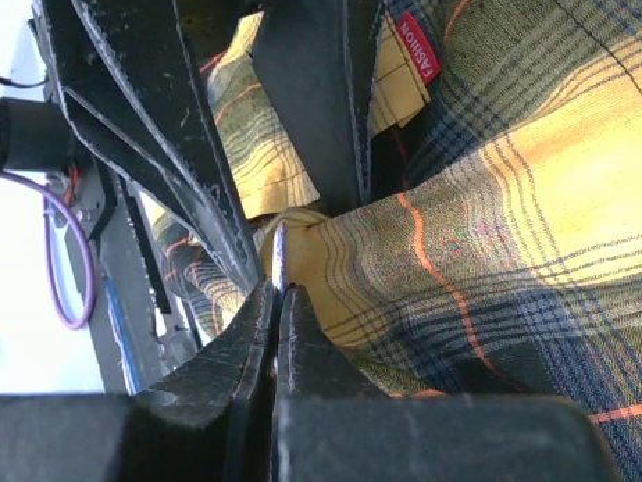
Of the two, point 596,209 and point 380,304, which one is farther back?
point 380,304
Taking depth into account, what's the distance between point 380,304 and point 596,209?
67 mm
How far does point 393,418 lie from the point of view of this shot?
33 mm
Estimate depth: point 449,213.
154 mm
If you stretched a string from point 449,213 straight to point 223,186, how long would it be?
63 mm
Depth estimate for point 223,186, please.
141 mm
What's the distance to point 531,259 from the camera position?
141 mm
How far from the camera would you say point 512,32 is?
148 mm
